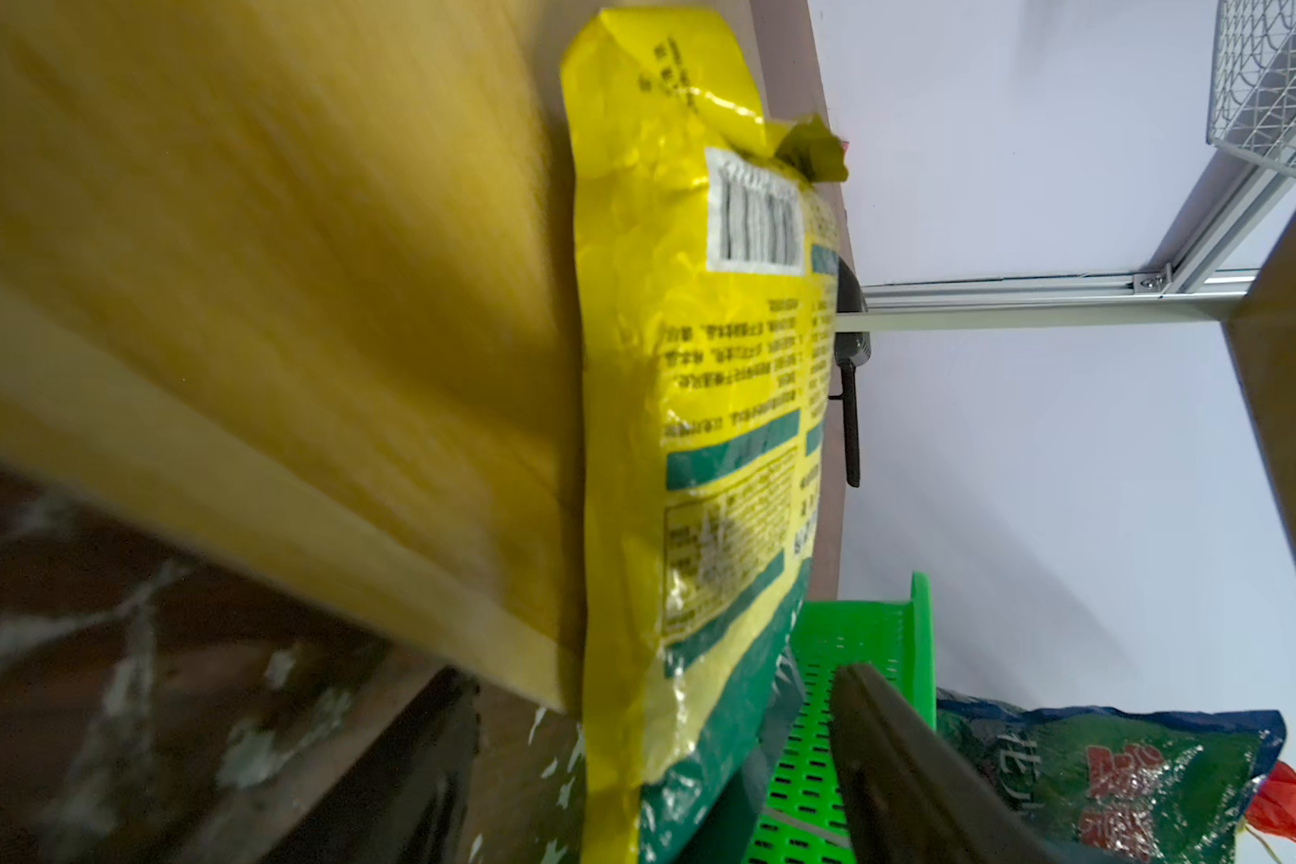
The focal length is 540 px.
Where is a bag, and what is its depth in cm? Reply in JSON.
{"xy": [705, 233], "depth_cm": 8.4}
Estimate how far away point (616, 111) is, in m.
0.08
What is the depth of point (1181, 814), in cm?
24.7
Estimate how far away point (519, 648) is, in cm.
8.6
